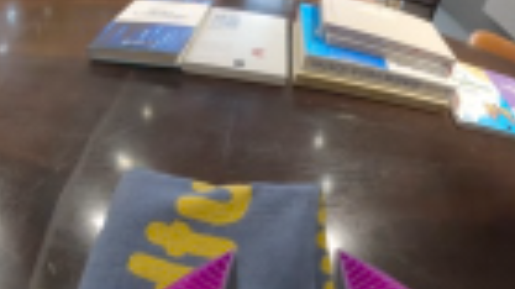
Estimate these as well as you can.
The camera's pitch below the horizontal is 44 deg.
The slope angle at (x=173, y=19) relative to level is 1 deg.
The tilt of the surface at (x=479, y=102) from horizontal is 1 deg.
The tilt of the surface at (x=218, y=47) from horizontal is 1 deg.
